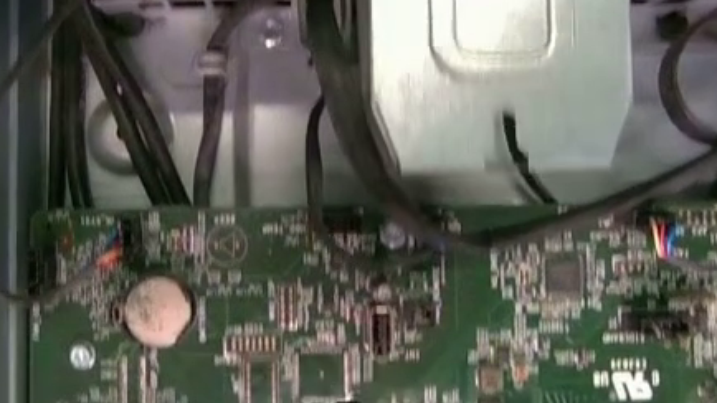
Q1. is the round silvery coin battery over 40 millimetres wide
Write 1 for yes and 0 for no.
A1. 0

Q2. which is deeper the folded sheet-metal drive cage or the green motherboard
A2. The green motherboard

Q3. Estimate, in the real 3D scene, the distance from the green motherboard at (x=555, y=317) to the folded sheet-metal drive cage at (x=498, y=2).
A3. About 120 millimetres

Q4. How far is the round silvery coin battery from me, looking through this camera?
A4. About 194 millimetres

